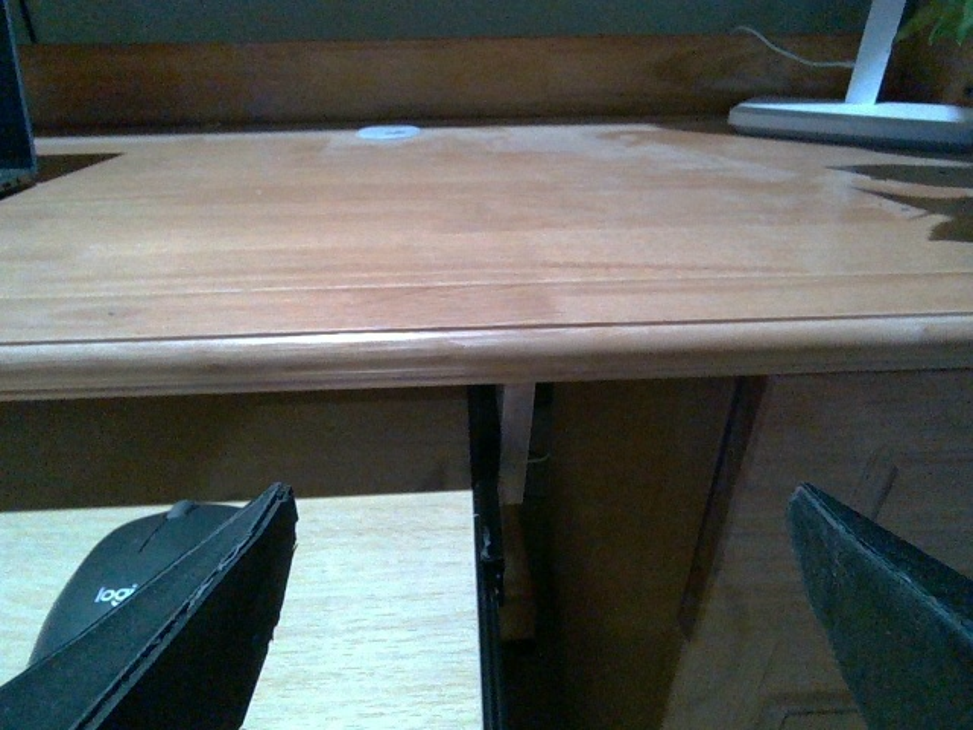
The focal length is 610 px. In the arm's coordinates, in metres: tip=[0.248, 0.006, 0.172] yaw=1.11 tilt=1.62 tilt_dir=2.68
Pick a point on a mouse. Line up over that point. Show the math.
Mouse: pixel (99, 593)
Going straight down, the gripper lands at: (533, 661)
Gap right in the picture ≈ -0.135 m
Gap up in the picture ≈ 0.058 m
Picture right, in the arm's axes = (cos(yaw), sin(yaw)) = (cos(1.11), sin(1.11)) = (0.445, 0.896)
Picture up, in the arm's axes = (-sin(yaw), cos(yaw)) = (-0.896, 0.445)
Move = gap right × picture right + gap up × picture up = -0.135 × (0.445, 0.896) + 0.058 × (-0.896, 0.445) = (-0.112, -0.095) m
Target = tip + move = (0.248, 0.006) + (-0.112, -0.095) = (0.136, -0.089) m
Length of the move = √((-0.112)² + (-0.095)²) = 0.147 m
Lined up before the move (within 0.02 m)? 0.147 ≥ 0.02, so no
